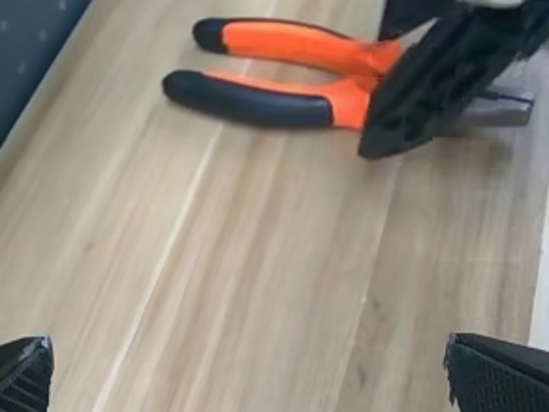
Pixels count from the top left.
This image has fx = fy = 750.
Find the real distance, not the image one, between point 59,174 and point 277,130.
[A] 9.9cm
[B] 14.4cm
[A] 9.9cm
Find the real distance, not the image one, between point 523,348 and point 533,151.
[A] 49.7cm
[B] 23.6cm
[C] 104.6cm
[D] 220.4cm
[B] 23.6cm
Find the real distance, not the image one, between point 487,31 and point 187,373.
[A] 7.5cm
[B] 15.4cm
[B] 15.4cm
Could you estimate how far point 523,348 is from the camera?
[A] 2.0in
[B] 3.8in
[B] 3.8in
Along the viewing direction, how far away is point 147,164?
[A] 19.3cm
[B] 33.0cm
[B] 33.0cm
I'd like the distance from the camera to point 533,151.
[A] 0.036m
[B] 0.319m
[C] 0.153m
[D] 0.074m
[B] 0.319m
